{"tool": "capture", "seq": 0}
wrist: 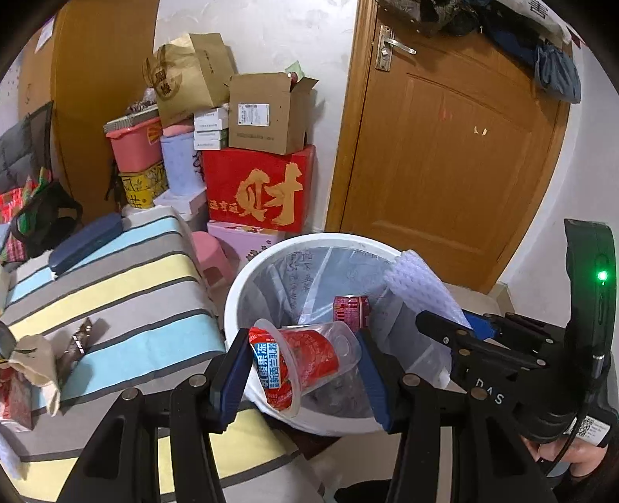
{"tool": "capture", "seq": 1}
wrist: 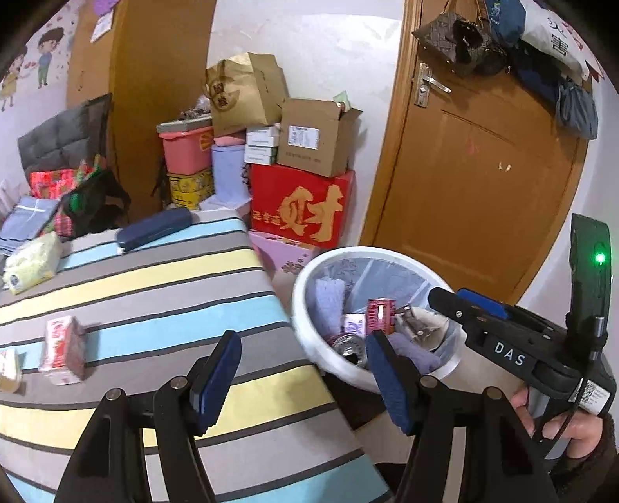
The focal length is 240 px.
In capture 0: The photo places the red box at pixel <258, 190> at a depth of 83.5 cm.
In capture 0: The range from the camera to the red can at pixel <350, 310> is 30.2 cm.
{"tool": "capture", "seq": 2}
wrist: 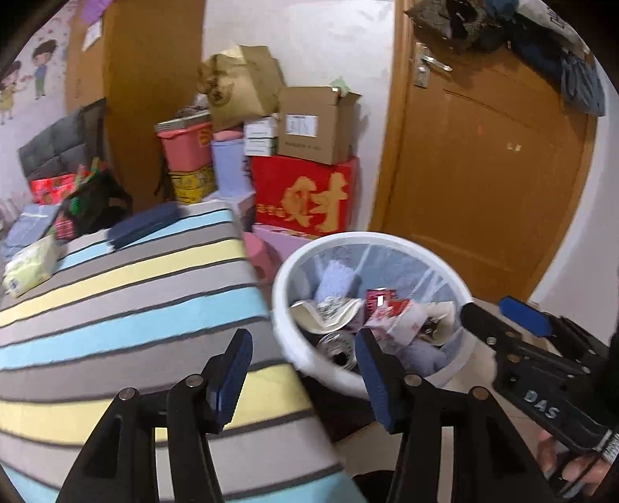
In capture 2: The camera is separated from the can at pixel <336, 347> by 23.6 cm.
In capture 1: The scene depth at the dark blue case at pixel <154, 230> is 34.3 cm.
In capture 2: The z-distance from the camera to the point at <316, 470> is 11.4 cm.
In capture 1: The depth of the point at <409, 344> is 28.3 cm.
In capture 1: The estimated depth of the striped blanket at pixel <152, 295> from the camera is 25.5 cm.
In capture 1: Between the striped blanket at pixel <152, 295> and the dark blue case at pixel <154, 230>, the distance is 14.1 cm.
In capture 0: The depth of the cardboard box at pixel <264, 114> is 64.6 cm.
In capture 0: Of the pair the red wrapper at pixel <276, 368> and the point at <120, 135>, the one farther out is the point at <120, 135>.
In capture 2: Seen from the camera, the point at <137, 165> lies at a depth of 81.0 cm.
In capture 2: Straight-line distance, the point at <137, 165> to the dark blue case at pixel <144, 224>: 75.5 cm.
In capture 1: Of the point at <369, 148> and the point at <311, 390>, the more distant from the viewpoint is the point at <369, 148>.
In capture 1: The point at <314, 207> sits 92.1 cm from the camera.
